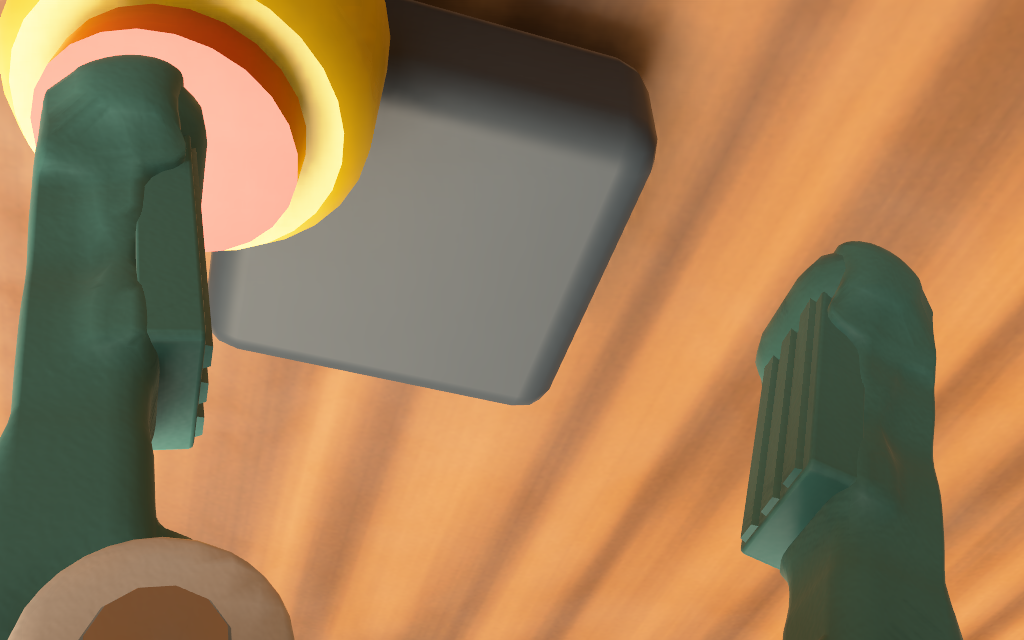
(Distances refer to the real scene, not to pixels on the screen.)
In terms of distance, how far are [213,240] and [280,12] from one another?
0.131 feet

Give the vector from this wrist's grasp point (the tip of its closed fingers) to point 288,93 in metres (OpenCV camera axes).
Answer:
(-0.034, -0.023, 0.027)

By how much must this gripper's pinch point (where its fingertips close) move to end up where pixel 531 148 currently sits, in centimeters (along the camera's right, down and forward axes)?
(0.5, -2.3, 7.6)

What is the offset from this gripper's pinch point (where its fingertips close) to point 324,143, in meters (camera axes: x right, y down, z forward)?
(-0.030, -0.017, 0.036)

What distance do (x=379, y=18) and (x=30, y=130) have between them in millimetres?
60

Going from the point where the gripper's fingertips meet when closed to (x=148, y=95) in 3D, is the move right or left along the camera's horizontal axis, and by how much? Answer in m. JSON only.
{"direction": "left", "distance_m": 0.036}

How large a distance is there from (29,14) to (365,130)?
0.052 m

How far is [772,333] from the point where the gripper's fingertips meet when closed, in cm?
3.7

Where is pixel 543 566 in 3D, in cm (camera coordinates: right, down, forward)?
(1.2, 9.3, 36.9)

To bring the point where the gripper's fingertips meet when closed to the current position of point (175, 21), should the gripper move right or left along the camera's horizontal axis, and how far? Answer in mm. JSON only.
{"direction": "left", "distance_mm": 48}

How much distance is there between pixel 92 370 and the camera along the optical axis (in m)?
0.079

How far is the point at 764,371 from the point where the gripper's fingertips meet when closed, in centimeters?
3.8

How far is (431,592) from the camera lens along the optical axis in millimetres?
382

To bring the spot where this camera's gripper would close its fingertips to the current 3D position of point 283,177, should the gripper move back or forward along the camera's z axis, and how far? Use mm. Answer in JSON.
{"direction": "forward", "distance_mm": 31}

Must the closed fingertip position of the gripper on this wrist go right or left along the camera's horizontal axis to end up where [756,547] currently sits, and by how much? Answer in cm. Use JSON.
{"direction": "right", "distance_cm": 2.6}

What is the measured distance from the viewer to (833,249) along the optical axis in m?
0.266

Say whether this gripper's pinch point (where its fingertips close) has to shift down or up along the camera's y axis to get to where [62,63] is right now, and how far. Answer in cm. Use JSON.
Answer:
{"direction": "up", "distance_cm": 2.5}

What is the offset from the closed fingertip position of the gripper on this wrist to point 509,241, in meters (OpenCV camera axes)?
(0.000, -0.005, 0.092)

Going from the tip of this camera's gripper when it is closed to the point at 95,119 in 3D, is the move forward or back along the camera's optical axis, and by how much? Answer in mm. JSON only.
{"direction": "back", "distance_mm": 25}

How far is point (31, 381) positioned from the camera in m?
0.077
